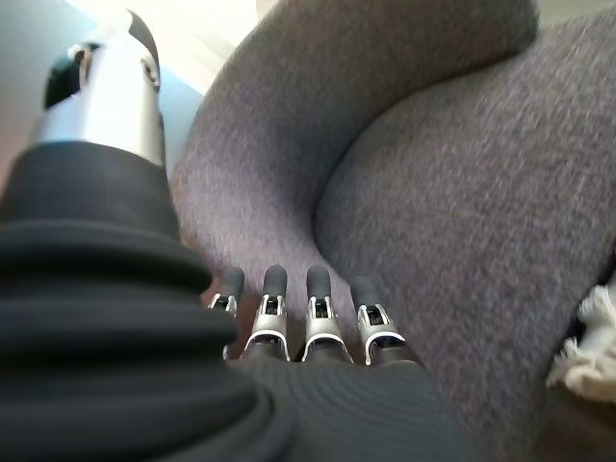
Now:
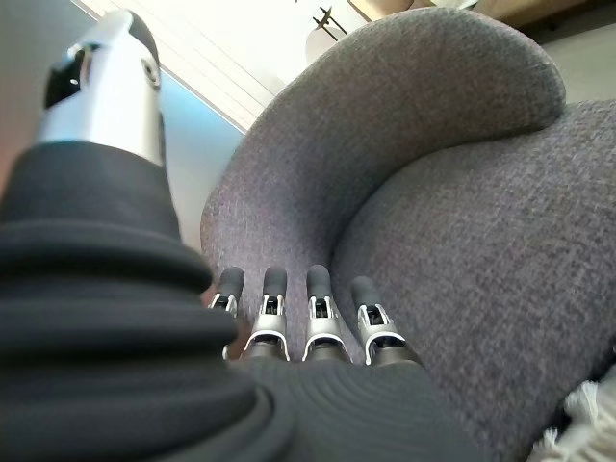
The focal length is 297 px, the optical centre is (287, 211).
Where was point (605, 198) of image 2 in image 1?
[596, 105]
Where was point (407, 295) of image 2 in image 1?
[403, 237]
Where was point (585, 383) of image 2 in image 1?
[597, 287]
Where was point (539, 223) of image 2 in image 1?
[532, 140]
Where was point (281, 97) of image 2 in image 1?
[242, 48]
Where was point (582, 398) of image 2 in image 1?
[597, 302]
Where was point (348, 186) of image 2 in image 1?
[323, 142]
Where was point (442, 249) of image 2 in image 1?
[433, 185]
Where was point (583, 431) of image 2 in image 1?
[605, 332]
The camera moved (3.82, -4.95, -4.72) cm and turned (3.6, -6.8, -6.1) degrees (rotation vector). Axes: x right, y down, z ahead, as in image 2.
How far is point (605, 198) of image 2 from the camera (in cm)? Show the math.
Same point in image 1: (596, 105)
Lens distortion: too large to triangulate
Estimated depth ≈ 38.4 cm
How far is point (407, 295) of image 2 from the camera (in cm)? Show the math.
Same point in image 1: (403, 237)
Lens distortion: small
With the camera's turn undone = (403, 237) rotated by (-3.6, 6.8, 6.1) degrees = (442, 273)
Parallax in x = 442 - 407 = 35 px
Pixels from centre = 442 - 287 = 155 px
Depth = (focal length × move right - pixels from centre × move ahead) / parallax = (297 × 3.82 - 155 × (-4.72)) / 35 = (1134.54 - (-731.6)) / 35 = 1866.14 / 35 = 53.3 cm
